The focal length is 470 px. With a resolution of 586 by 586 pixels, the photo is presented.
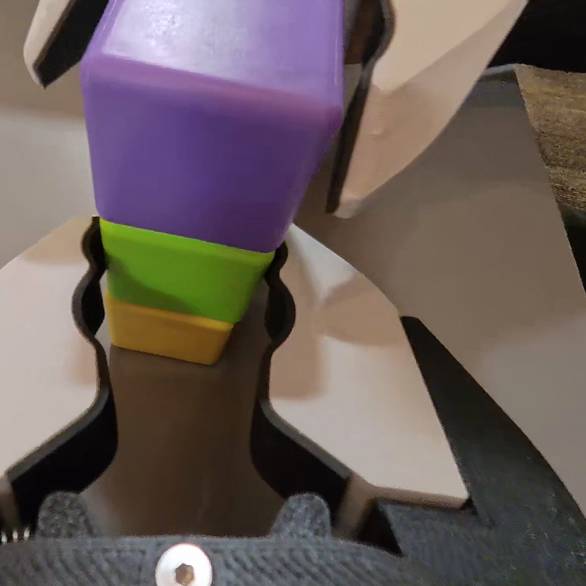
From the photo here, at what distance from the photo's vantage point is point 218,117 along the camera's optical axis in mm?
70

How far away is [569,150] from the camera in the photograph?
1514 mm

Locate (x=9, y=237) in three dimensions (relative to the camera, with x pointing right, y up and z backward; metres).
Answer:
(-0.119, 0.023, -0.174)

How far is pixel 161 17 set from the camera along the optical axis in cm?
7.0

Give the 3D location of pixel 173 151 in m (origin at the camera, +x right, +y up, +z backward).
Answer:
(-0.021, 0.025, -0.077)

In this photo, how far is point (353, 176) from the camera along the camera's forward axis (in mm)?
88

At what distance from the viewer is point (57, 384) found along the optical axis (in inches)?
2.80

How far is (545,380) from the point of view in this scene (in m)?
0.219

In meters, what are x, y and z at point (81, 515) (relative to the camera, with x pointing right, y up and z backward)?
(-0.027, -0.028, -0.056)

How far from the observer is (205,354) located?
0.162 meters

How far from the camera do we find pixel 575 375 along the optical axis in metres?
0.224

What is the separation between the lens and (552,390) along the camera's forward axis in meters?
0.217

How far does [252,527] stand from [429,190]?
178mm

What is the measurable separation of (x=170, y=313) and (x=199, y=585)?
90mm

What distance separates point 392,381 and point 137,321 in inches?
3.35
